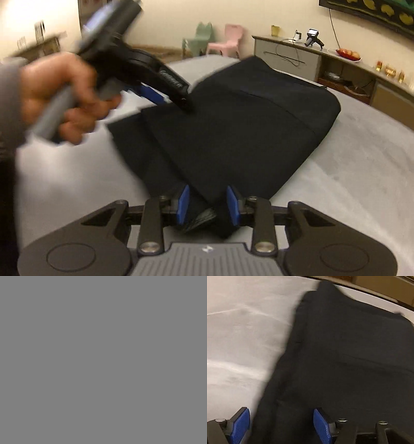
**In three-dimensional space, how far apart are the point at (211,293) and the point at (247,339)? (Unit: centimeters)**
18.2

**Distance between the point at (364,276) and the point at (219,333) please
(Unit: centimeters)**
150.8

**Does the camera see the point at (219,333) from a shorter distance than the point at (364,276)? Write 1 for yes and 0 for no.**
1

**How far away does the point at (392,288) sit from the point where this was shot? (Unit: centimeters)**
153.6

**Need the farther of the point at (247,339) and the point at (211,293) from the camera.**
point at (211,293)

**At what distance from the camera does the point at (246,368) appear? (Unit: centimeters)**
21.5

